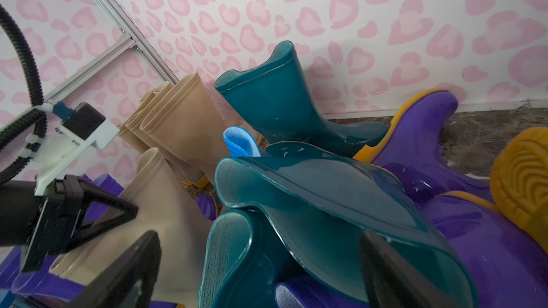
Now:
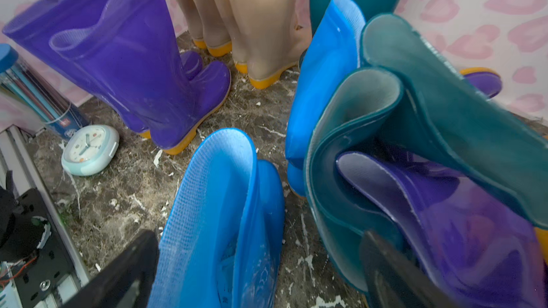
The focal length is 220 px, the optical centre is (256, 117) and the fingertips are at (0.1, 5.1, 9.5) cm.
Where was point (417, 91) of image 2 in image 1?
[268, 219]
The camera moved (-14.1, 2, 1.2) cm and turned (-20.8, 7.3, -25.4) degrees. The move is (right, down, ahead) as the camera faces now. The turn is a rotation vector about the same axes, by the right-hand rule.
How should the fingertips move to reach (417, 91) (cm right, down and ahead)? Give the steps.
In image 1: (268, 219)
Lens distortion: small
Corrected for the turn = (268, 219) rotated by (20.8, -7.3, 25.4) degrees = (216, 125)
Parallax in x = 216 - 417 = -201 px
Pixels from centre = 216 - 256 = -40 px
Depth = (focal length * move right - pixels from centre * move ahead) / parallax = (220 * (-14.1) - (-40) * 1.2) / (-201) = (-3102 - (-48)) / (-201) = -3054 / (-201) = 15.2 cm
Right of the camera = (x - centre x) * depth / focal length = (417 - 256) * 15.2 / 220 = 11.1 cm
Down from the camera = (y - centre y) * depth / focal length = (91 - 117) * 15.2 / 220 = -1.8 cm
From the fingertips = (right, down, depth) - fingertips = (11.1, -1.8, 15.2) - (0.1, 5.1, 9.5) = (11.0, -6.9, 5.7) cm
Between the fingers? no
